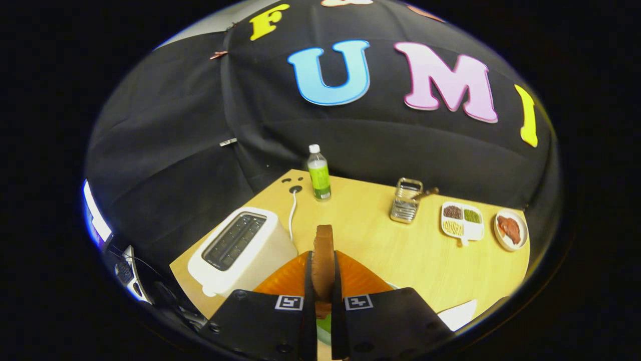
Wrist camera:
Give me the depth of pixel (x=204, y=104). About 23.6 inches from the camera.
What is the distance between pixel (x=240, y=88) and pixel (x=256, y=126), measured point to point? They're about 11.6 inches apart.
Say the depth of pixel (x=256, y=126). 30.5 inches.
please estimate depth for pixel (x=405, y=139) 19.7 inches or so.
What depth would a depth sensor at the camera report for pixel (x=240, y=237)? About 9.4 inches from the camera.
